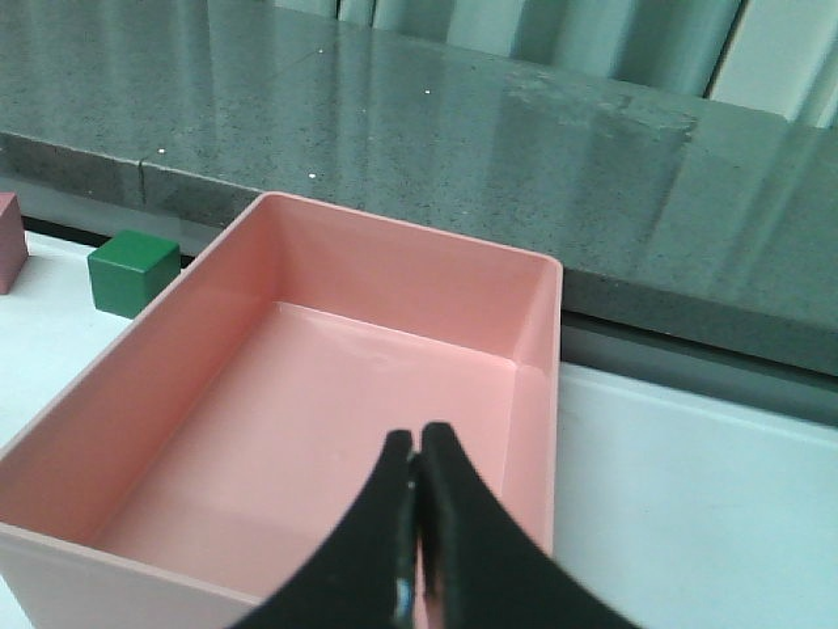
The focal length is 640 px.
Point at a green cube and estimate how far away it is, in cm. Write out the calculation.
Location: (135, 265)
Opposite edges: (94, 303), (159, 238)
Span in pixels = sqrt((159 - 94)**2 + (303 - 238)**2) = 92 px
Physical span ~ 7.1 cm
Distance = focal length * physical span / span in pixels = 640 * 7.1 / 92 = 49.4 cm
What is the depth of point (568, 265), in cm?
50.9
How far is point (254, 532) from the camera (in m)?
0.373
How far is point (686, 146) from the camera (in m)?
0.819
